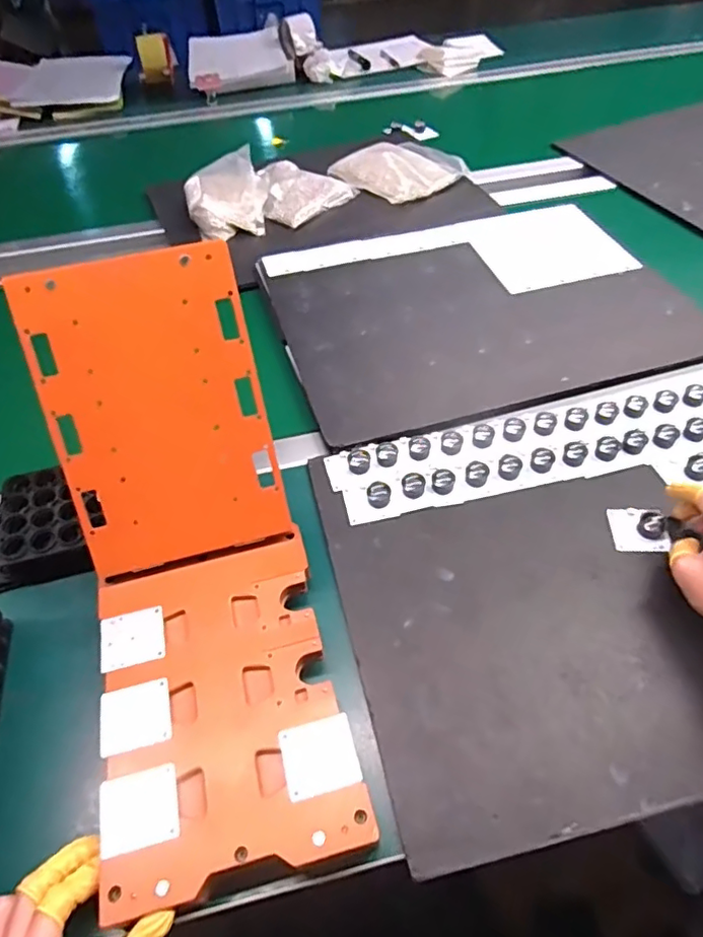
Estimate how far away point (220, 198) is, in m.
0.860
